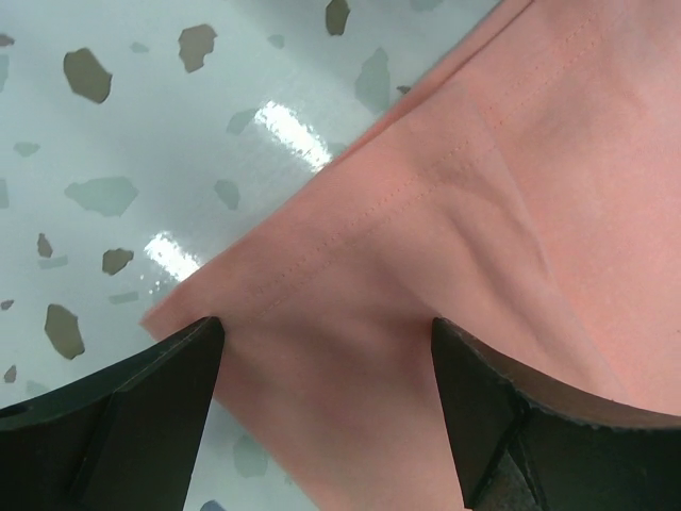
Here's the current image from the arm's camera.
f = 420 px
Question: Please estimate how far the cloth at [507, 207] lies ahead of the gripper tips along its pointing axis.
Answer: approx. 3.4 centimetres

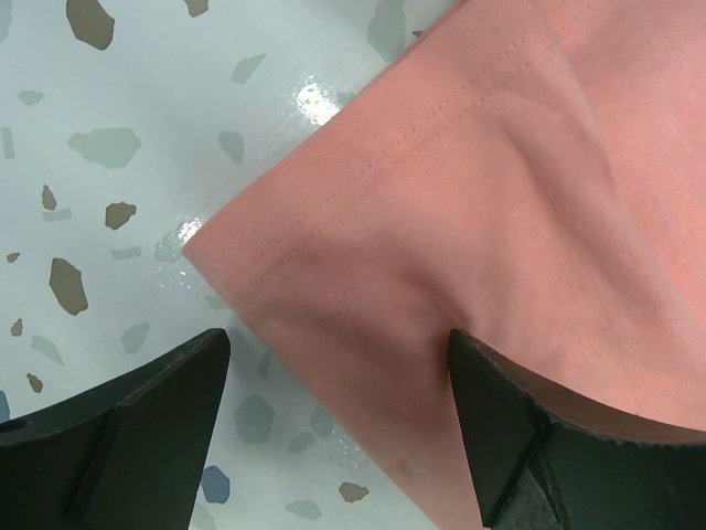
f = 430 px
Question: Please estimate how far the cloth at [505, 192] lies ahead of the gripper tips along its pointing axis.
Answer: approx. 3.6 centimetres

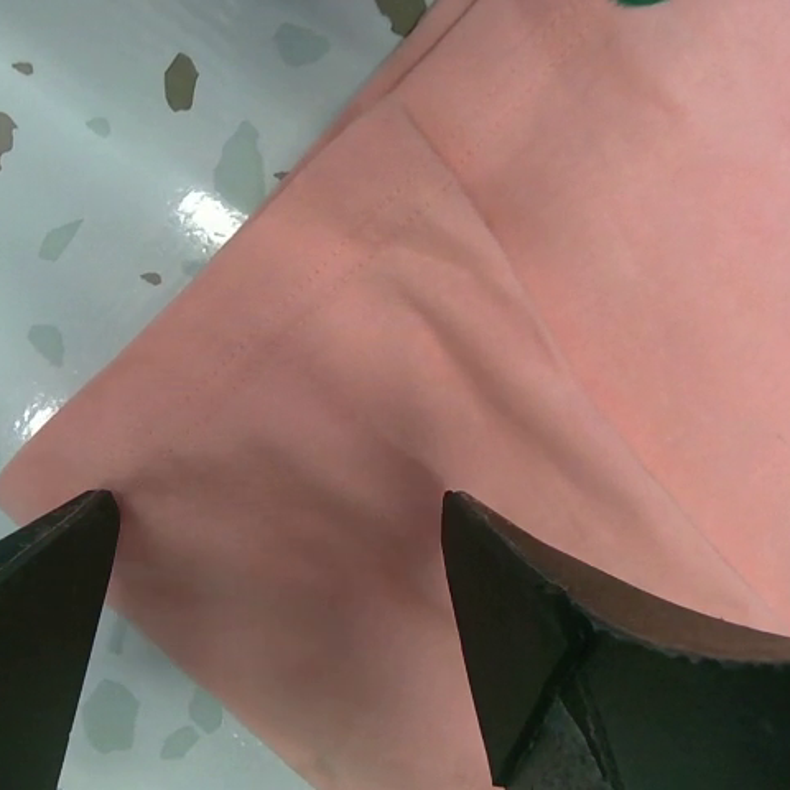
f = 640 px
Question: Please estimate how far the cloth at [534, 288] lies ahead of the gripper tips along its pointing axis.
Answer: approx. 4.9 centimetres

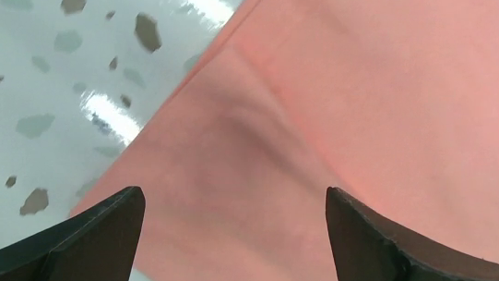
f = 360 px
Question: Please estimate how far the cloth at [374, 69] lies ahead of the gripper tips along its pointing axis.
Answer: approx. 8.8 centimetres

